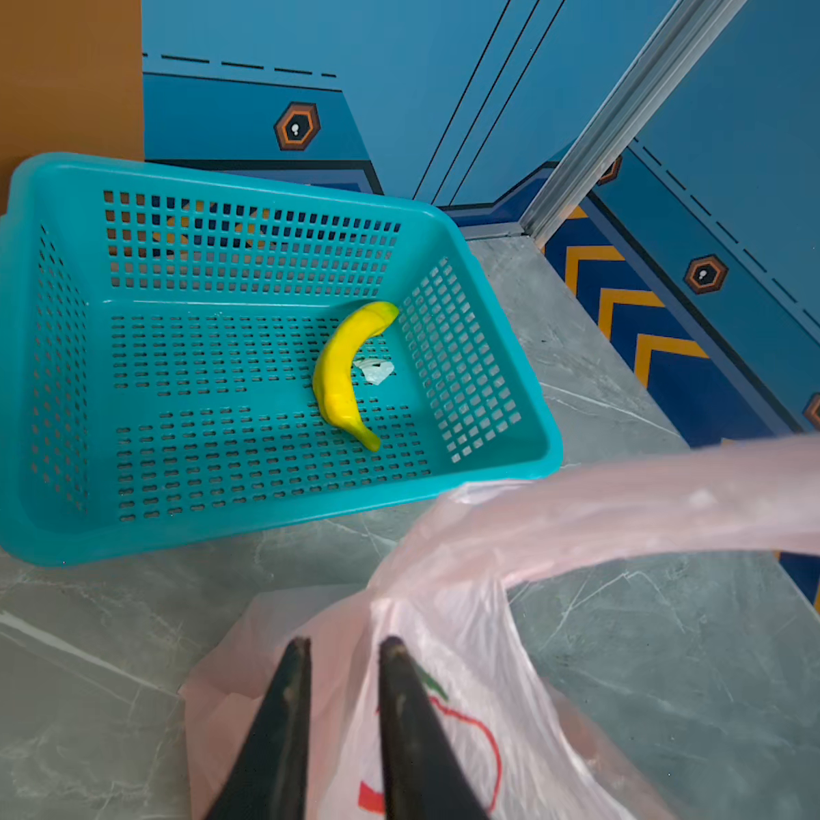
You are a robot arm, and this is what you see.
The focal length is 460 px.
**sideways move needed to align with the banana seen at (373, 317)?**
0.031 meters right

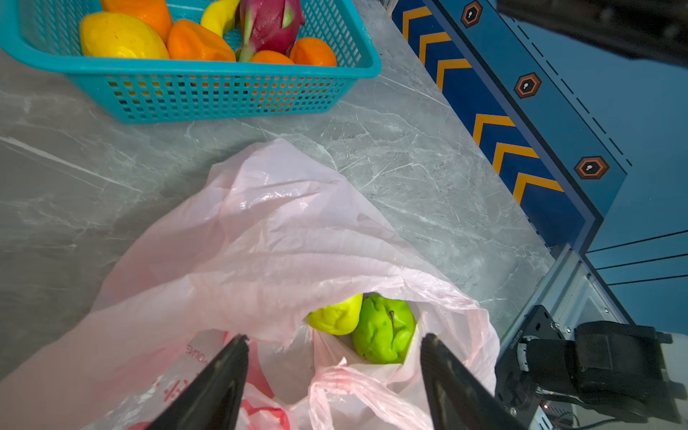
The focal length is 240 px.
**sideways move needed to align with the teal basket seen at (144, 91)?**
0.183 meters left

